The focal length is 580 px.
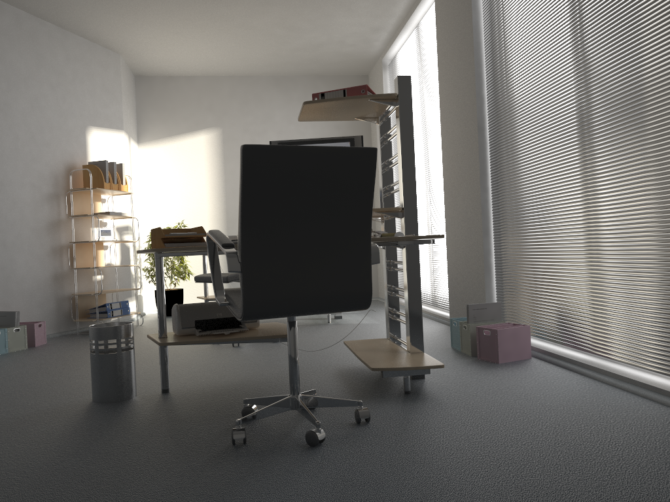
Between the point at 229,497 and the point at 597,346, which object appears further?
the point at 597,346

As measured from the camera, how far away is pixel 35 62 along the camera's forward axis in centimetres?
537

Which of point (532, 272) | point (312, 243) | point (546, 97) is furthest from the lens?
point (532, 272)

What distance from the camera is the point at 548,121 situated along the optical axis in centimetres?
331

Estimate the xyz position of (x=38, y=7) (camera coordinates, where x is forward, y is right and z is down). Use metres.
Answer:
(5.21, -2.67, -2.19)

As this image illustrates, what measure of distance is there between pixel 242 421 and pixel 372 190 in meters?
0.97

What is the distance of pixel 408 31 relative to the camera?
6058 millimetres

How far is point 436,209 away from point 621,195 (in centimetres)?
309

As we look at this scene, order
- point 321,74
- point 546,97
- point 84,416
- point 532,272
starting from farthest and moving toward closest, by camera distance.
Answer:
point 321,74 > point 532,272 > point 546,97 > point 84,416

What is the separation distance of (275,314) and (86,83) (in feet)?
16.4

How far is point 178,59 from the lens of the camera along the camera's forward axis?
6765 mm

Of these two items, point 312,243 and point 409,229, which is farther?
point 409,229

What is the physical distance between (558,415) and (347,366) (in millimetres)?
1395

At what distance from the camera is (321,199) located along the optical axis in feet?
6.66

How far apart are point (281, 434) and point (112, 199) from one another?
15.8 feet

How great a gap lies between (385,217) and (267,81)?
4701mm

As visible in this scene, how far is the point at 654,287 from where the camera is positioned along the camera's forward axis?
250cm

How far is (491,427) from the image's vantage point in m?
2.15

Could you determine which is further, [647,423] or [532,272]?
[532,272]

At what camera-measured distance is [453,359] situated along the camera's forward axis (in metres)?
3.47

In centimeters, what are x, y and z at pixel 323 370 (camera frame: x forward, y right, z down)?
(332, -7, 68)

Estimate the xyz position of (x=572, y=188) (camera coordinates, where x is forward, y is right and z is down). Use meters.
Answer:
(3.09, 1.27, -0.33)

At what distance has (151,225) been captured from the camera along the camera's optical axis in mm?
7316
